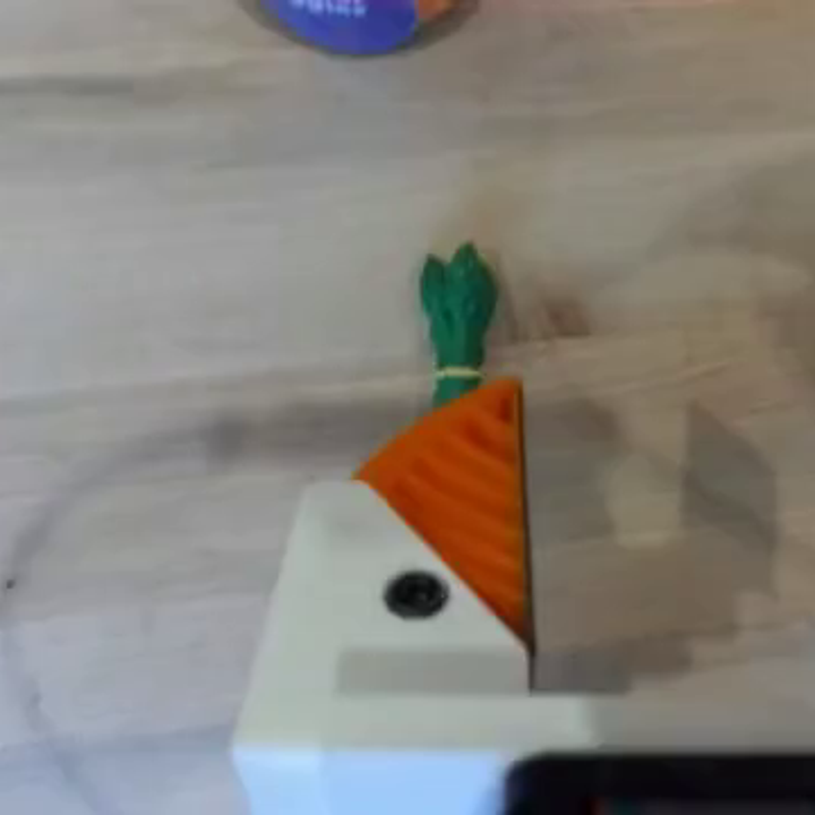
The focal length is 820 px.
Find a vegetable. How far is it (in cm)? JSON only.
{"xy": [458, 306], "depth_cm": 36.1}
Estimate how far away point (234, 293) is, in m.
0.362
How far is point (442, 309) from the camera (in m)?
0.363
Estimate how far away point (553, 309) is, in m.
0.383
